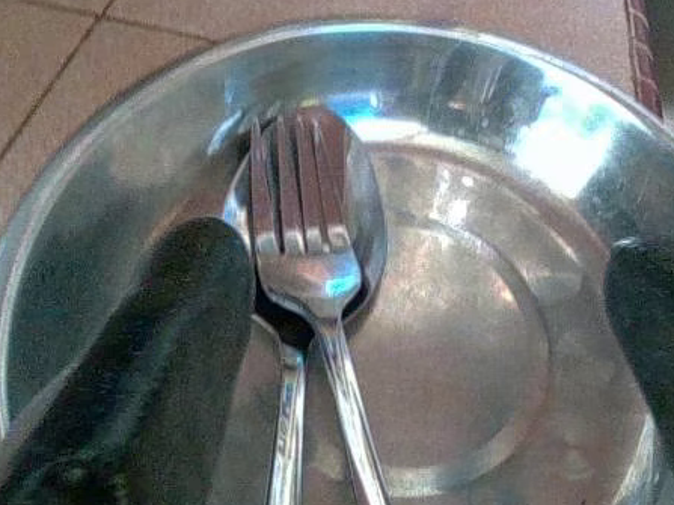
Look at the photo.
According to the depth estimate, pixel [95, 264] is 5.9 inches from the camera.
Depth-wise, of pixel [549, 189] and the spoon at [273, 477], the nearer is the spoon at [273, 477].
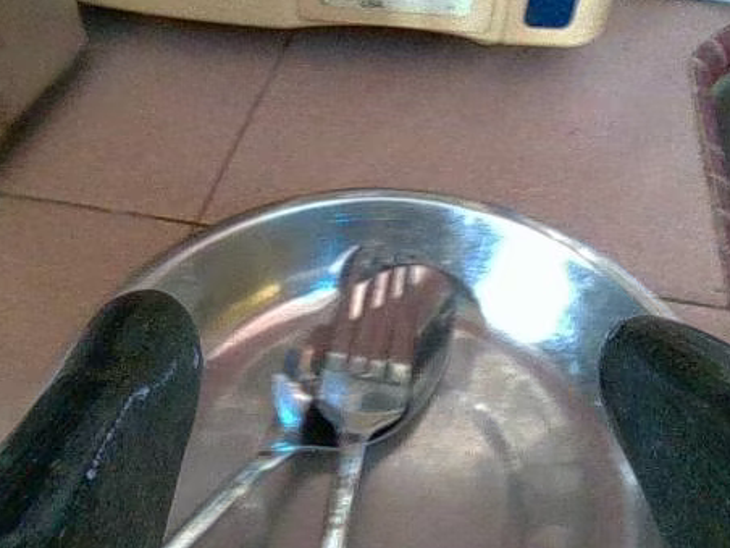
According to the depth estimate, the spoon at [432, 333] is 7.4 inches from the camera.
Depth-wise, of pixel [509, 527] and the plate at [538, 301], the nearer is pixel [509, 527].
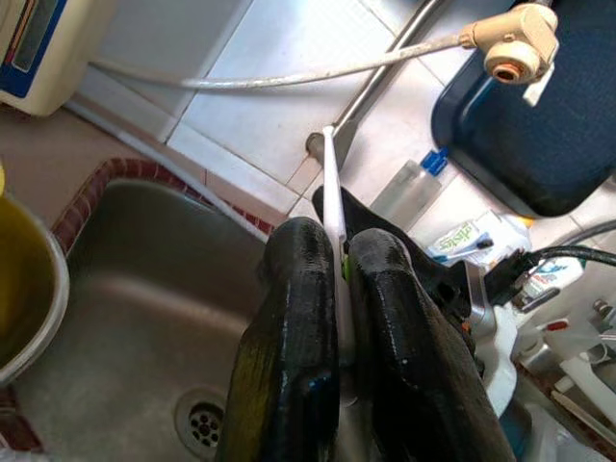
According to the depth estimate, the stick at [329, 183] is 6.1 inches from the camera.
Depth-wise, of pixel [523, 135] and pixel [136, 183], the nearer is pixel [136, 183].
